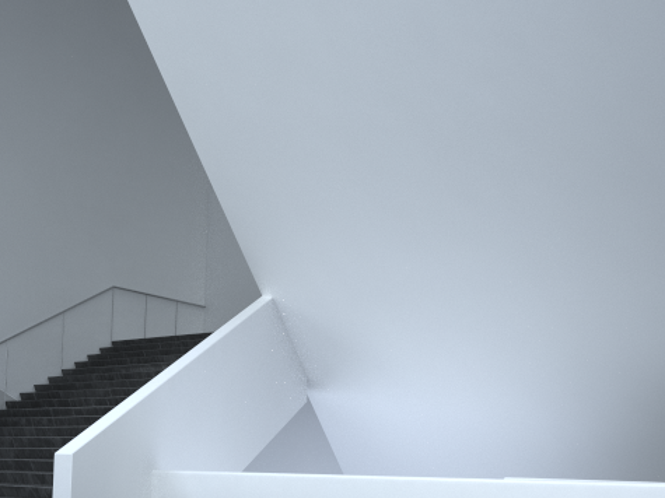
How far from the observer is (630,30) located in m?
10.6

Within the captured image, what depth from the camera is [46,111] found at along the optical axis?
23.4 m

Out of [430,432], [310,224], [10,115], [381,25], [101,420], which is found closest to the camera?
[381,25]

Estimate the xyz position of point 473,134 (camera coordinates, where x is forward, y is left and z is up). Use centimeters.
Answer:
(1297, -146, 118)

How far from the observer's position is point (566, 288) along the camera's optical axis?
13913 millimetres

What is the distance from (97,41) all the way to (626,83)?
15.9 meters

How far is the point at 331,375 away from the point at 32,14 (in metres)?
9.20

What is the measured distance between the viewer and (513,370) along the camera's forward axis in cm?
1593

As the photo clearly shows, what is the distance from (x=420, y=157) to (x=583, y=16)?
335 centimetres

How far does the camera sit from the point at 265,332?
728 inches

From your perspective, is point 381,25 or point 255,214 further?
point 255,214

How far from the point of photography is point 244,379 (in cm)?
1765

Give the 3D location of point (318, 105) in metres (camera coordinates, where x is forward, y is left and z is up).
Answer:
(14.35, 0.16, 1.64)

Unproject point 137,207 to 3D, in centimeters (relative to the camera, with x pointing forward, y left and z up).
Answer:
(2583, 404, 85)

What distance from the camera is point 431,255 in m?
15.2

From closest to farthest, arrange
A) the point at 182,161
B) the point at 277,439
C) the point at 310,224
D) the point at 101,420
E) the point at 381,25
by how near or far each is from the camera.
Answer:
1. the point at 381,25
2. the point at 101,420
3. the point at 310,224
4. the point at 277,439
5. the point at 182,161

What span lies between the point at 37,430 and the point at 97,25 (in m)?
9.33

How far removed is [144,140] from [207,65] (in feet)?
37.0

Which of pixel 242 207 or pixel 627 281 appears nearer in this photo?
pixel 627 281

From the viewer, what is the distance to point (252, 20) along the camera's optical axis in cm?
1396

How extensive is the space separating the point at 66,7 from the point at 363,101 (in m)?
12.2

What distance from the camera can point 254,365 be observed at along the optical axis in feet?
59.1
